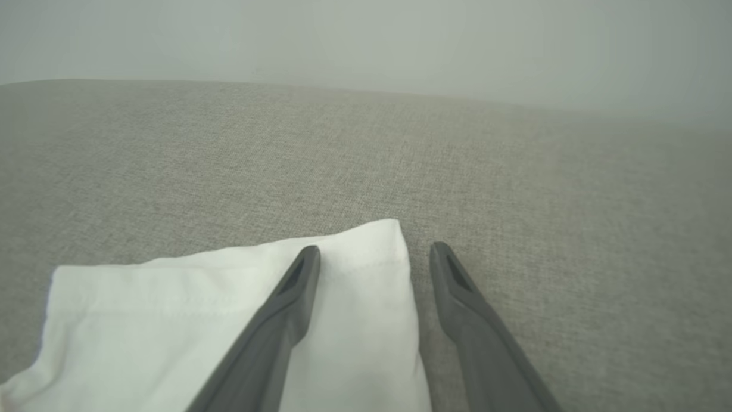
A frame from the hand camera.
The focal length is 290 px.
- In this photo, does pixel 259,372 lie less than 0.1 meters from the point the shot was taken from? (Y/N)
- Y
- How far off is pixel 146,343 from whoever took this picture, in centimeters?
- 10.3 centimeters
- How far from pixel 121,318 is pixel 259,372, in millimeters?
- 80 millimeters
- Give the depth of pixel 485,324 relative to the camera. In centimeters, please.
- 7.2 centimeters
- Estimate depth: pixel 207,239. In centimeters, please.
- 13.4 centimeters
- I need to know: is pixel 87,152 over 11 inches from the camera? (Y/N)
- N
